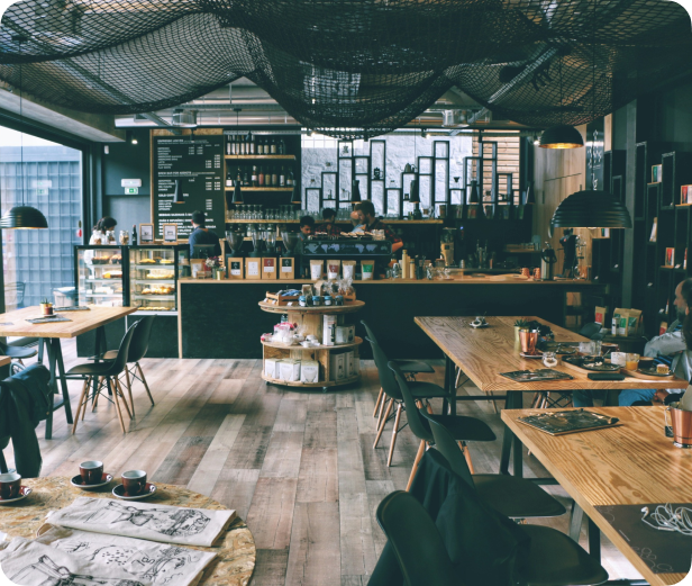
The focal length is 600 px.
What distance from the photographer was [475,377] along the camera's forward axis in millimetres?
2934

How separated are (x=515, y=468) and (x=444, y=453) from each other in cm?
82

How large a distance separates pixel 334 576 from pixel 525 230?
8440 millimetres

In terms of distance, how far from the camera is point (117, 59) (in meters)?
1.76

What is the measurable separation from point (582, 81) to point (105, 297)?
19.8 ft

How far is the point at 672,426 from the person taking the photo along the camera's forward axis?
6.76 feet

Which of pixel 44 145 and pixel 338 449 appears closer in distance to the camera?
pixel 338 449

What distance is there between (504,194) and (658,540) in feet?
31.2

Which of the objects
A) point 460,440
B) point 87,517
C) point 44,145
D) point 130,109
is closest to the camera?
point 87,517

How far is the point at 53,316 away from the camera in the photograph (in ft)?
16.3

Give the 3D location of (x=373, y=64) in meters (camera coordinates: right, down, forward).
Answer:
(0.07, -0.58, 1.54)

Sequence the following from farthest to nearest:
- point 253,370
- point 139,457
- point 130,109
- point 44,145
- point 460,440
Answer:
point 44,145 > point 253,370 > point 139,457 > point 460,440 > point 130,109

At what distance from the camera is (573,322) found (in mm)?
8539

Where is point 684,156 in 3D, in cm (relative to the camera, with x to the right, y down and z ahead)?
(324, -130, 579)

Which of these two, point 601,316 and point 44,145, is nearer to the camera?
point 601,316

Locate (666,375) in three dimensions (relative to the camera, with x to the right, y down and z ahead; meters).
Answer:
(1.60, 0.41, 3.02)

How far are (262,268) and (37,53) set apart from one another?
17.9ft

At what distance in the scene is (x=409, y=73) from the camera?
1698mm

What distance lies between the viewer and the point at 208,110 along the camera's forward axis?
8.65 meters

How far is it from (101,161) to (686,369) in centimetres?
890

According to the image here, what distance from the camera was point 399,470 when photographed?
12.4 feet

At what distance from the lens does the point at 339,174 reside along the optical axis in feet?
33.3

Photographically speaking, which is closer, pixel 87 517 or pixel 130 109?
pixel 87 517
